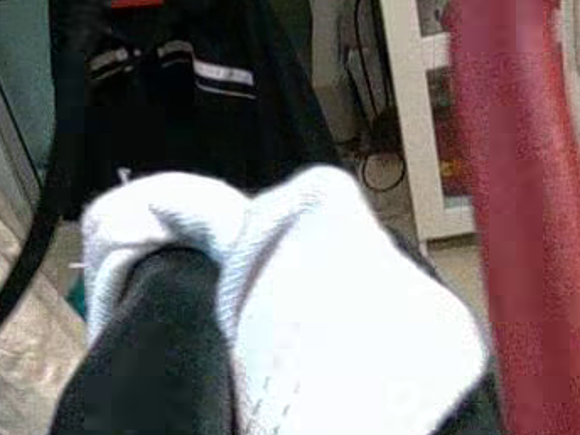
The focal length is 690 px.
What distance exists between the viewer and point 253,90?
0.771 m

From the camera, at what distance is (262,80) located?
2.491 ft

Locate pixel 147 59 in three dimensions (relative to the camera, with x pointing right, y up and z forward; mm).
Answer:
(-171, 190, 800)

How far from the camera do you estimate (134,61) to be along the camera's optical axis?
31.72 inches

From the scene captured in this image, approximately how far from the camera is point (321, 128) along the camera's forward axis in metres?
0.787

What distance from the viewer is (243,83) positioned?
773mm

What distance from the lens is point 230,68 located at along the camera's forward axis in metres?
0.767

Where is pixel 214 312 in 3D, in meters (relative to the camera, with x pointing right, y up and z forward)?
(-0.008, -0.010, 0.070)

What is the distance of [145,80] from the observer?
0.809 m

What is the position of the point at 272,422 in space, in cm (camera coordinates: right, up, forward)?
(-0.2, -1.9, 6.6)

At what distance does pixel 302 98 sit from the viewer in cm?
77.0

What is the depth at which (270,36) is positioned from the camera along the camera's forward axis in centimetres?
74.2
